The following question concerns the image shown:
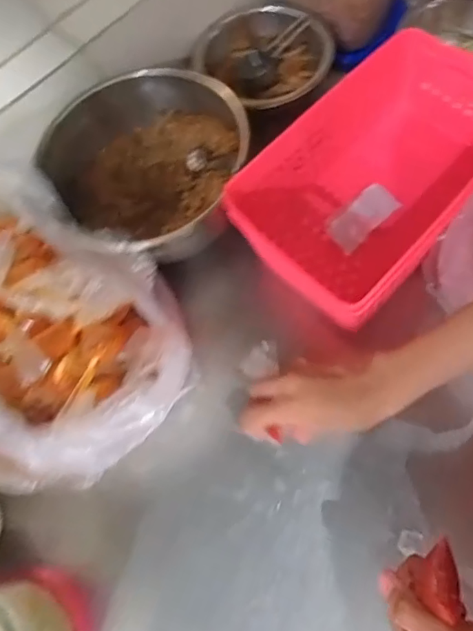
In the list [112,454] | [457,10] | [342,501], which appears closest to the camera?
[112,454]

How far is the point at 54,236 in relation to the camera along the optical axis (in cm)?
48.7

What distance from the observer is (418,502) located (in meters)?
0.478

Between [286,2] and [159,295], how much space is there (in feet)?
1.459

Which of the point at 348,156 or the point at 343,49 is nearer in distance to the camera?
the point at 348,156

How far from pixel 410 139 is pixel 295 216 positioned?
0.160m

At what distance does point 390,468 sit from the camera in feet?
1.611

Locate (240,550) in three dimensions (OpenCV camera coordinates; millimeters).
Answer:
(11, 193, 503)

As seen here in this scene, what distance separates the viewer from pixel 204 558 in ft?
1.678

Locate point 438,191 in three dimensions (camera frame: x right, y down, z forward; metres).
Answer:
(0.225, -0.138, 0.517)

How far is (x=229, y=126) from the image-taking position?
54.8 cm

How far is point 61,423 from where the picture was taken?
0.461 m

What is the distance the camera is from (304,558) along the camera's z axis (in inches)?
19.14

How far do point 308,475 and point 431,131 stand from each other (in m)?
0.378

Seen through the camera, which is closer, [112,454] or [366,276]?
[112,454]

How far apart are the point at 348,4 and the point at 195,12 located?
0.712 ft

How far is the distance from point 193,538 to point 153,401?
14.1cm

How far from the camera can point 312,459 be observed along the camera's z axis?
505 millimetres

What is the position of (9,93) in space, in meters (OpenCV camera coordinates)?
(-0.244, -0.246, 0.554)

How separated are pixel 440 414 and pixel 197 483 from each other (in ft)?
0.781

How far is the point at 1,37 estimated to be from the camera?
0.511m

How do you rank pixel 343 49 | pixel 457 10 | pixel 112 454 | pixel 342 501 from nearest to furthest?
pixel 112 454
pixel 342 501
pixel 457 10
pixel 343 49

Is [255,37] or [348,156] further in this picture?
[255,37]
